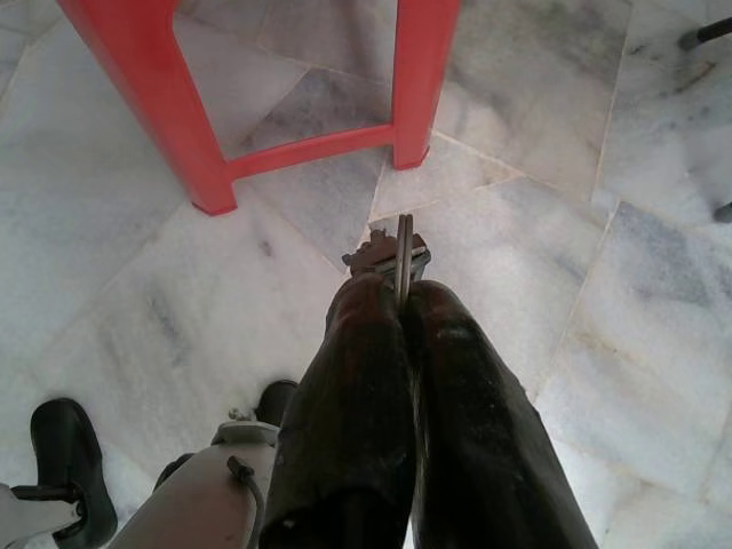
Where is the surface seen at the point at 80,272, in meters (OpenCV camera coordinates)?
(-0.392, 0.002, 0.631)

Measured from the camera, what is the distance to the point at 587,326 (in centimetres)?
67.0

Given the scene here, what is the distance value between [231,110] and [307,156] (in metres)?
0.201

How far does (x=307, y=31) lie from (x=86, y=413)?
2.046 feet

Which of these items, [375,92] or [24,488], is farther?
[375,92]

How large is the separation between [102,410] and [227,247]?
27.3 centimetres

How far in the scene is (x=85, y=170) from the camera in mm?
645

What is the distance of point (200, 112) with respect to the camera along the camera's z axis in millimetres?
409

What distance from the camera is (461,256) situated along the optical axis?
2.180 ft

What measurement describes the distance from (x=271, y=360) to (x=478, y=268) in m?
0.321

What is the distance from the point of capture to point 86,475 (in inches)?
23.10

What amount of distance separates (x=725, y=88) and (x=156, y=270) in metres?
0.910

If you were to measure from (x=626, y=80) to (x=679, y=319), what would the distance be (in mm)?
376

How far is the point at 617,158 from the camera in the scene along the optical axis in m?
0.697

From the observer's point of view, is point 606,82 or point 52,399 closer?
point 52,399

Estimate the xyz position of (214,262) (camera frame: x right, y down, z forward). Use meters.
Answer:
(-0.210, -0.012, 0.642)

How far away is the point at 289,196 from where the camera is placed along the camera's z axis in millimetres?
656

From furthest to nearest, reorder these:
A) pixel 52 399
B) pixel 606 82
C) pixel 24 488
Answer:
pixel 606 82, pixel 52 399, pixel 24 488

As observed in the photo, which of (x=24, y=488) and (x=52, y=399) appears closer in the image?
(x=24, y=488)

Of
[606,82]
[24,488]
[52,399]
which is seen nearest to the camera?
[24,488]

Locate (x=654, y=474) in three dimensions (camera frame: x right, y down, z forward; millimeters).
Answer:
(417, 292, 659)

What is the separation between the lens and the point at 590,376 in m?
0.664

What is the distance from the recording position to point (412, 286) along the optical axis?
8.9 cm
